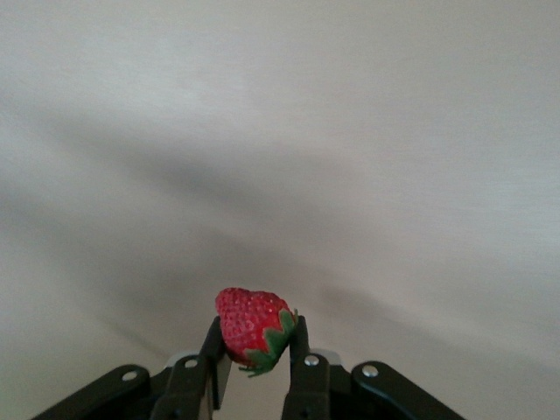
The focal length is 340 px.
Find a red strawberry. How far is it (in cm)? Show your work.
Position in the image: (257, 321)
Edge pixels: (252, 291), (270, 370)
Apparent size = sqrt((270 - 252)**2 + (370 - 291)**2) = 81 px
Real size ~ 3.2 cm
Depth = focal length * real size / apparent size = 340 * 3.2 / 81 = 13.4 cm
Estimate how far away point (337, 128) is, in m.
0.223
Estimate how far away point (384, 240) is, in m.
0.221
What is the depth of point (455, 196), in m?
0.207
